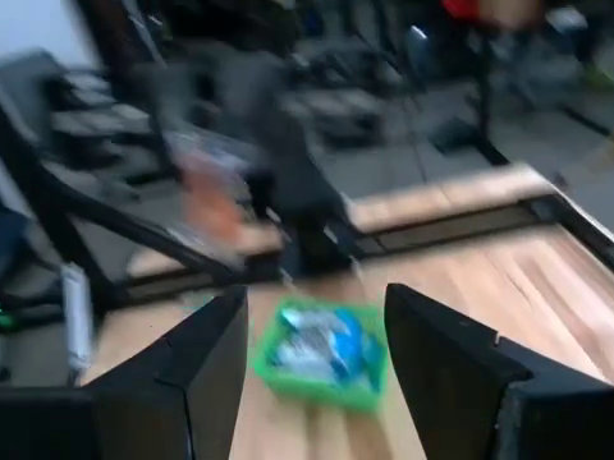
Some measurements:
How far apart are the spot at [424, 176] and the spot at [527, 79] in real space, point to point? 59.5 inches
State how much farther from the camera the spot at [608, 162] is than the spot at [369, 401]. 71.6 inches
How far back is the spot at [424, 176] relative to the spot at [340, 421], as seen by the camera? 80.4 inches
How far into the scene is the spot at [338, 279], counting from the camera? 24.8 inches
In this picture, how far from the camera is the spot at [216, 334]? 2.9 inches
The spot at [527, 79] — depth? 128.0 inches
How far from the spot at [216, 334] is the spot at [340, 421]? 16.4 inches
